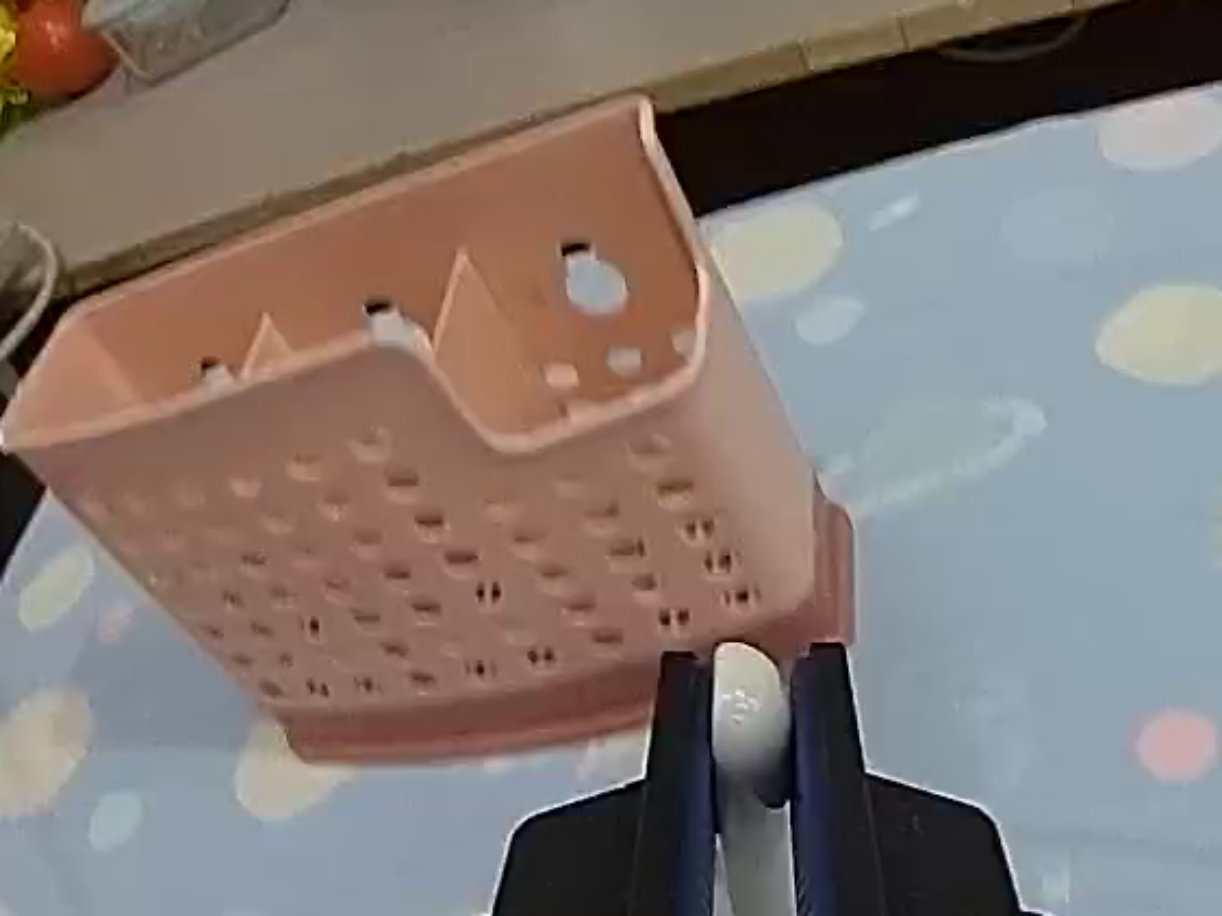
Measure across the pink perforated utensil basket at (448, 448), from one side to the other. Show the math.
Real size ≈ 15.8 cm
Edge pixels: (316, 208), (529, 745)
Size in pixels = sqrt((529 - 316)^2 + (745 - 208)^2) = 578 px
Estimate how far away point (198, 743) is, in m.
0.415
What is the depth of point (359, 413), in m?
0.286
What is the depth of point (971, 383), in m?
0.410
